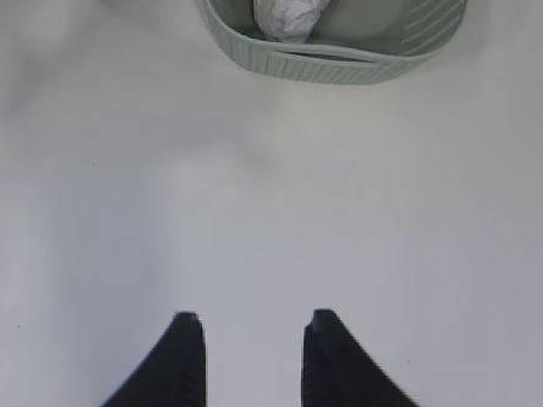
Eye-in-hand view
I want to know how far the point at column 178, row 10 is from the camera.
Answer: 41.3 centimeters
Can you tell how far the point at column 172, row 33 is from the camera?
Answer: 41.1 centimeters
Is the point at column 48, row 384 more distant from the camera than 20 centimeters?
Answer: Yes
